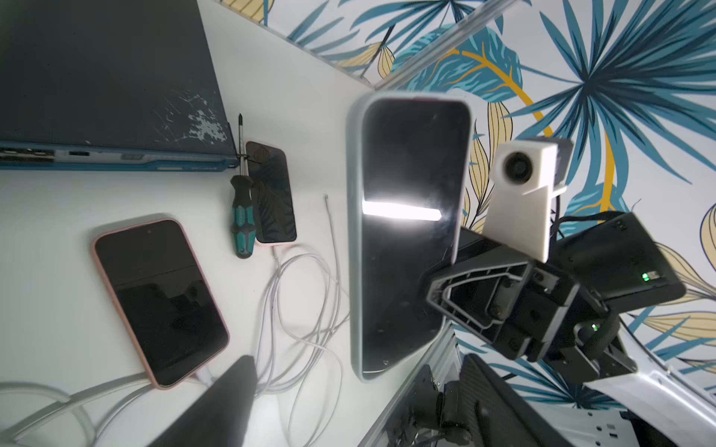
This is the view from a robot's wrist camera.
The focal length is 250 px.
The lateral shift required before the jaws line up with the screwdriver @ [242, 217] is 6 inches to the left.
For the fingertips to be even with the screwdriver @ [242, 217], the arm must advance 9 inches.
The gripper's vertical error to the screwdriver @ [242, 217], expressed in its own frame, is 2 inches down.
